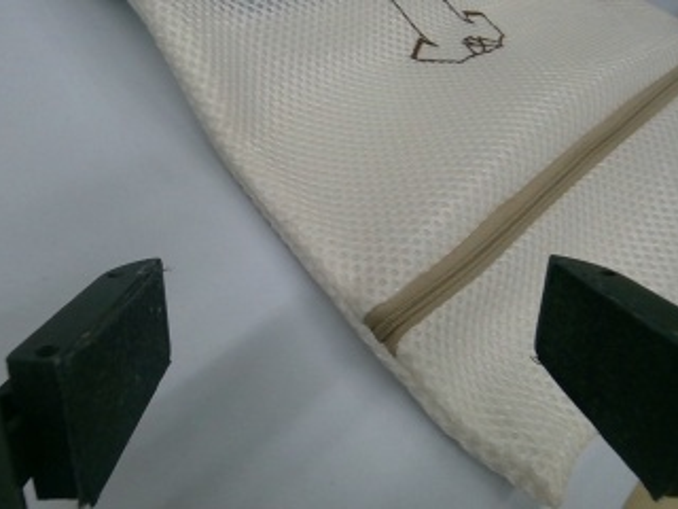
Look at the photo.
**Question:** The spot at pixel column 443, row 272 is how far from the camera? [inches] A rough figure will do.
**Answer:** 6in

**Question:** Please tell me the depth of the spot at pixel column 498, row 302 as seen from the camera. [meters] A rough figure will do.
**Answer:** 0.16m

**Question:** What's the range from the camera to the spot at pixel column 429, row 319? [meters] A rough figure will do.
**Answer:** 0.15m

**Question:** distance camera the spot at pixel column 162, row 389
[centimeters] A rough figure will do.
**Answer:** 13cm

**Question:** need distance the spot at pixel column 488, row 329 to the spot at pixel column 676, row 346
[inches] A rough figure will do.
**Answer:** 4in

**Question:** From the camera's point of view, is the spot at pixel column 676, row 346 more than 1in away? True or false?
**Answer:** true

